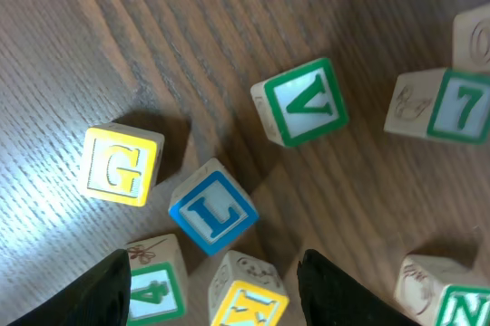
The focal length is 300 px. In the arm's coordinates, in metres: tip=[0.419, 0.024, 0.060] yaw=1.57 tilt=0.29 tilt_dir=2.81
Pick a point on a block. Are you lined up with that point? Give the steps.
Block: pixel (213, 212)
Where the gripper would land: (202, 222)
Gap right in the image ≈ 0.005 m
Gap up in the image ≈ 0.005 m
Image right, in the arm's axes = (cos(yaw), sin(yaw)) = (cos(1.57), sin(1.57)) = (0.001, 1.000)
Image up, in the arm's axes = (-sin(yaw), cos(yaw)) = (-1.000, 0.001)
Move = gap right × image right + gap up × image up = 0.005 × (0.001, 1.000) + 0.005 × (-1.000, 0.001) = (-0.005, 0.005) m
Goal = tip + move = (0.419, 0.024) + (-0.005, 0.005) = (0.414, 0.029) m
Distance to move = √((-0.005)² + 0.005²) = 0.007 m
Lined up (within 0.02 m)? 0.007 < 0.02, so yes
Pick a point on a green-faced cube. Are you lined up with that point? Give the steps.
Green-faced cube: pixel (298, 100)
Where the gripper would land: (202, 222)
Gap right in the image ≈ 0.040 m
Gap up in the image ≈ 0.055 m
Image right, in the arm's axes = (cos(yaw), sin(yaw)) = (cos(1.57), sin(1.57)) = (0.001, 1.000)
Image up, in the arm's axes = (-sin(yaw), cos(yaw)) = (-1.000, 0.001)
Move = gap right × image right + gap up × image up = 0.040 × (0.001, 1.000) + 0.055 × (-1.000, 0.001) = (-0.055, 0.040) m
Goal = tip + move = (0.419, 0.024) + (-0.055, 0.040) = (0.364, 0.064) m
Distance to move = √((-0.055)² + 0.040²) = 0.068 m
Lined up (within 0.02 m)? 0.068 ≥ 0.02, so no
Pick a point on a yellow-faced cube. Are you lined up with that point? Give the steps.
Yellow-faced cube: pixel (248, 294)
Where the gripper would land: (202, 222)
Gap right in the image ≈ 0.022 m
Gap up in the image ≈ -0.037 m
Image right, in the arm's axes = (cos(yaw), sin(yaw)) = (cos(1.57), sin(1.57)) = (0.001, 1.000)
Image up, in the arm's axes = (-sin(yaw), cos(yaw)) = (-1.000, 0.001)
Move = gap right × image right + gap up × image up = 0.022 × (0.001, 1.000) + (-0.037) × (-1.000, 0.001) = (0.037, 0.022) m
Goal = tip + move = (0.419, 0.024) + (0.037, 0.022) = (0.456, 0.046) m
Distance to move = √(0.037² + 0.022²) = 0.043 m
Lined up (within 0.02 m)? 0.043 ≥ 0.02, so no
